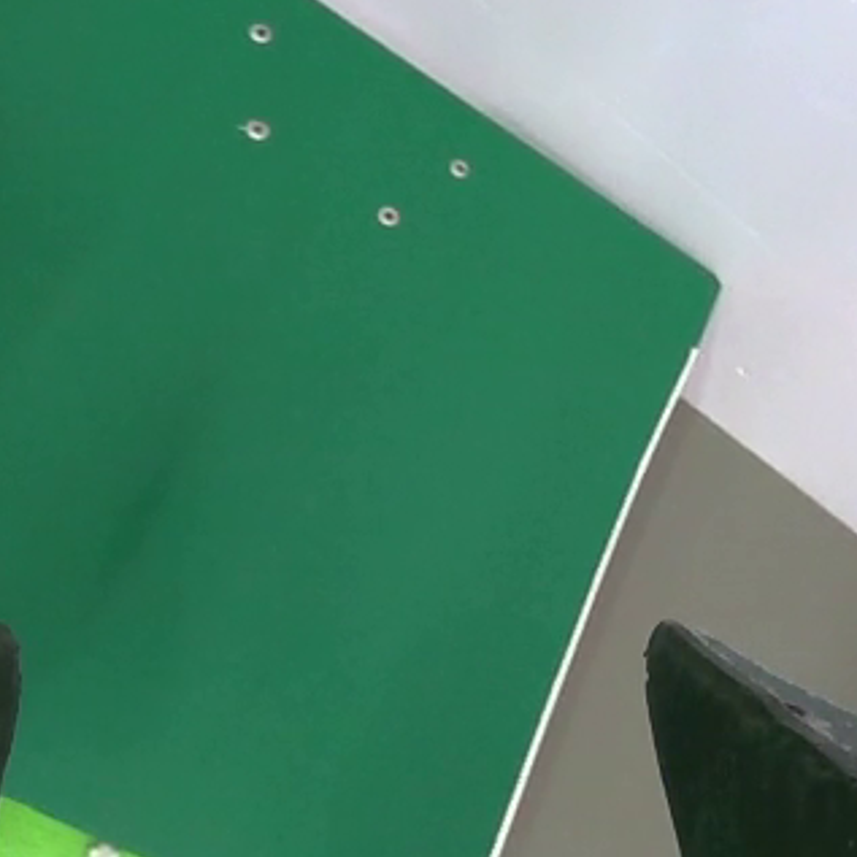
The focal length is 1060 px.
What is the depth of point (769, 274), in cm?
41.1
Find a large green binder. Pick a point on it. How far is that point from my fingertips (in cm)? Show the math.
Where the fingertips would meet: at (330, 647), depth ≈ 14.9 cm
Large green binder: at (198, 358), depth ≈ 34.2 cm
Forward = object depth − fingertip depth = 34.2 − 14.9 = 19.3 cm
Right of the fingertips ≈ -4.7 cm
Down from the fingertips ≈ -6.7 cm
Distance = √(forward² + right² + down²) = √(19.3² + (-4.7)² + (-6.7)²) = 21.0 cm
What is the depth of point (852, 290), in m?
0.399
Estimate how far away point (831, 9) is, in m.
0.310
